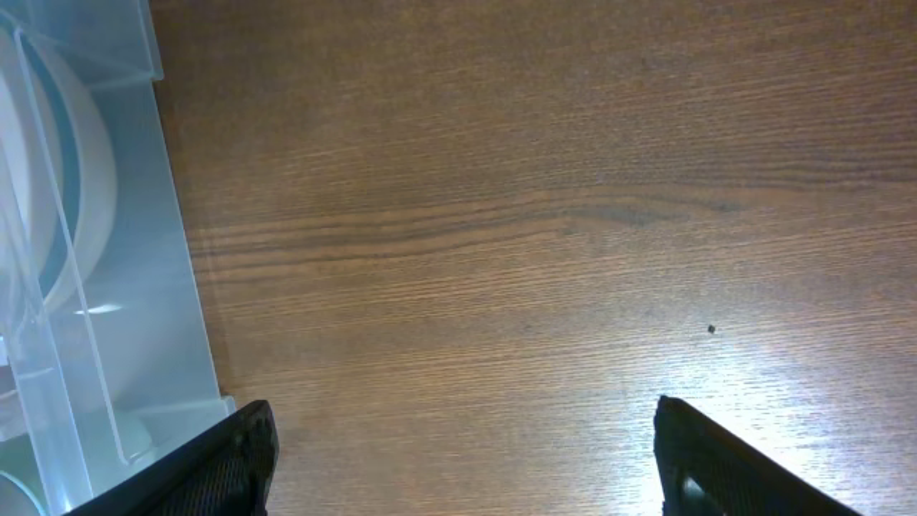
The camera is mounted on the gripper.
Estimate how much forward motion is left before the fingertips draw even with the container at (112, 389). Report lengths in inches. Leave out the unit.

6.6

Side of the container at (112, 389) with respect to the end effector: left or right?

left

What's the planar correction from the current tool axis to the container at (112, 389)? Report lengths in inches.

9.0 to the left / 5.4 down

